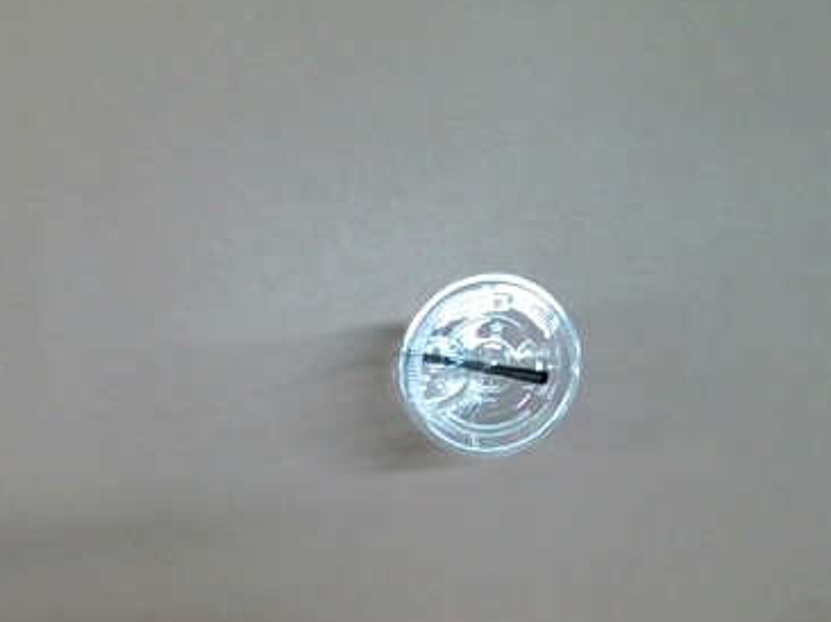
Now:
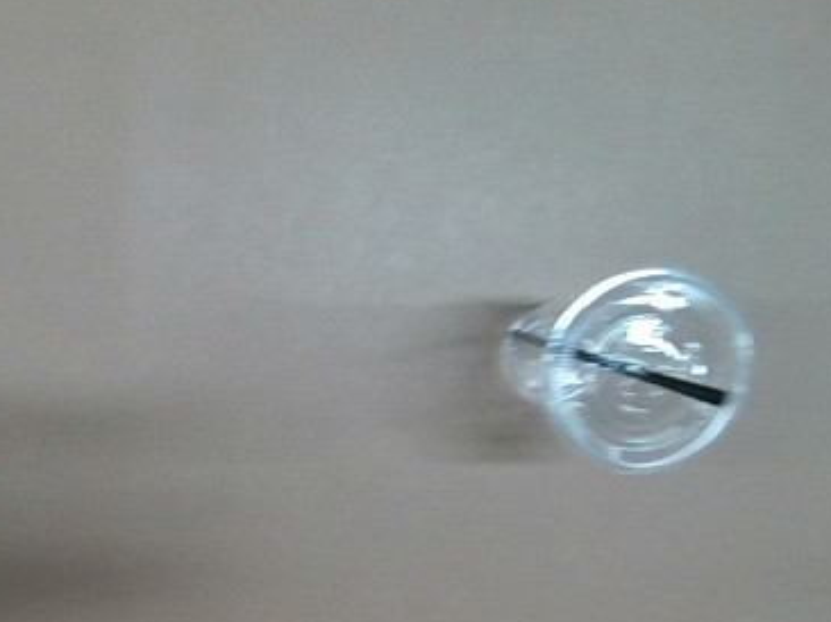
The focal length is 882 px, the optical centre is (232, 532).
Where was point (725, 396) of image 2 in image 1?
[550, 375]
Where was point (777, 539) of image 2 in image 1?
[673, 517]
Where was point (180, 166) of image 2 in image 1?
[86, 236]
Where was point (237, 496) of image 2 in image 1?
[168, 524]
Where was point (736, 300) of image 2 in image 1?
[599, 303]
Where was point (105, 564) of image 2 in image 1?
[55, 598]
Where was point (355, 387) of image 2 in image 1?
[264, 414]
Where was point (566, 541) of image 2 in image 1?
[477, 538]
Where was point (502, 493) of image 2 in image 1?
[411, 499]
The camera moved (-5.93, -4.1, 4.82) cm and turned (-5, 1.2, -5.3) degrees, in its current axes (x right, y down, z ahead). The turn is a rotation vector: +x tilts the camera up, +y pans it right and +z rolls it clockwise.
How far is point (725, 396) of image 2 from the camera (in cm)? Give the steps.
Match in image 1: (550, 375)
Lens distortion: small
With the camera's turn undone = (550, 375) rotated by (5, -1.2, 5.3) degrees = (552, 326)
Parallax in x = 552 − 725 = -173 px
Pixels from centre = 552 − 232 = 320 px
Depth = (focal length × move right − pixels from centre × move ahead) / parallax = (882 × (-5.93) − 320 × 4.82) / (-173) = (-5230.26 − 1542.4) / (-173) = -6772.66 / (-173) = 39.1 cm
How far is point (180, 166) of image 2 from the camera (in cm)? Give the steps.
Match in image 1: (86, 236)
Lens distortion: small
With the camera's turn undone = (86, 236) rotated by (5, -1.2, 5.3) degrees = (94, 133)
Parallax in x = 94 − 180 = -86 px
Pixels from centre = 94 − 232 = -138 px
Depth = (focal length × move right − pixels from centre × move ahead) / parallax = (882 × (-5.93) − (-138) × 4.82) / (-86) = (-5230.26 − (-665.16)) / (-86) = -4565.1 / (-86) = 53.1 cm
